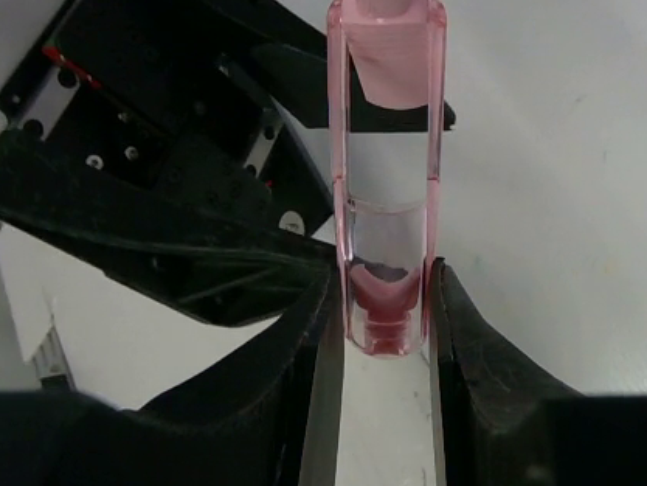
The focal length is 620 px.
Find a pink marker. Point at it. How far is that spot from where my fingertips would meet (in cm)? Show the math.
Where the fingertips would meet: pixel (389, 276), depth ~ 14.9 cm
Pink marker: pixel (385, 22), depth ~ 12.9 cm
Ahead = object depth - fingertip depth = 12.9 - 14.9 = -2.0 cm
Right of the fingertips ~ 0.0 cm
Down from the fingertips ~ -5.6 cm
Straight-line distance = sqrt(ahead**2 + right**2 + down**2) = sqrt((-2.0)**2 + 0.0**2 + (-5.6)**2) = 5.9 cm
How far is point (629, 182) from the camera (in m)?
0.340
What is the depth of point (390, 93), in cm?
13.6
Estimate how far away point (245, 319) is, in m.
0.229
